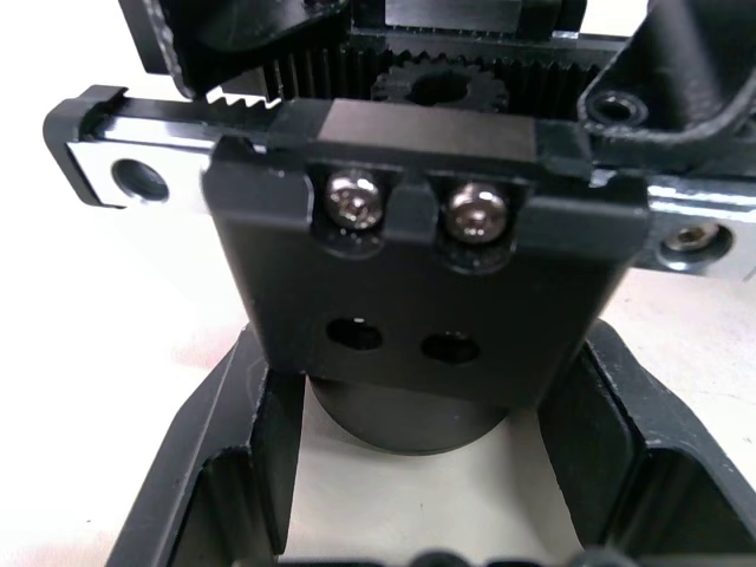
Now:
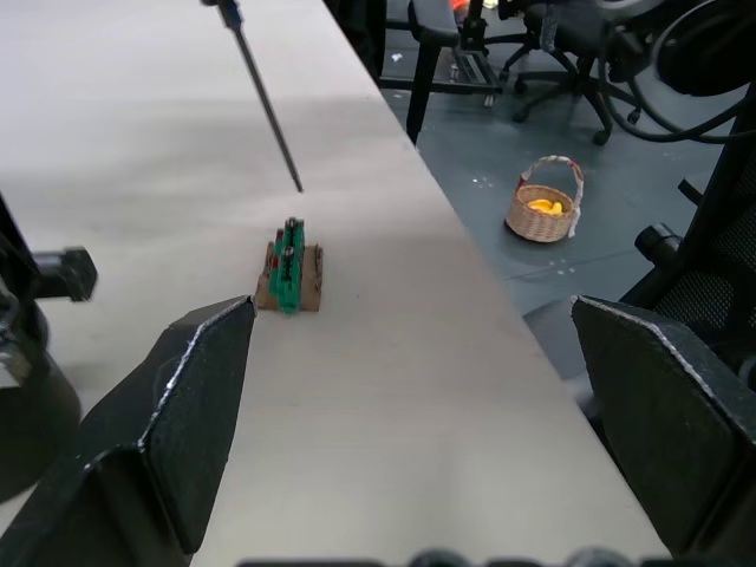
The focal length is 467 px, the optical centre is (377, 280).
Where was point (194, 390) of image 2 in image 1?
on the gripper
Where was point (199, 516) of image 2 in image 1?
on the gripper
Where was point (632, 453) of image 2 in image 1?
on the gripper
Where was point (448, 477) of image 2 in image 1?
out of view
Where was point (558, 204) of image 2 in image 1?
out of view
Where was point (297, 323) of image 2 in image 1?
out of view
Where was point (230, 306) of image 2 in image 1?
on the gripper
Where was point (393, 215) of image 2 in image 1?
out of view
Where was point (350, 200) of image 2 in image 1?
out of view
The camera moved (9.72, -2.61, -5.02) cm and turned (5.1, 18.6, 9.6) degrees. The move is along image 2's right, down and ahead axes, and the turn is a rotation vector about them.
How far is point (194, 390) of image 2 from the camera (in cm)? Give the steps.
Same point in image 1: it moves with the camera, so can't triangulate
Depth by eye: about 6.9 cm
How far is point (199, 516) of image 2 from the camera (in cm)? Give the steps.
Same point in image 1: it moves with the camera, so can't triangulate
Depth by eye: about 6.8 cm
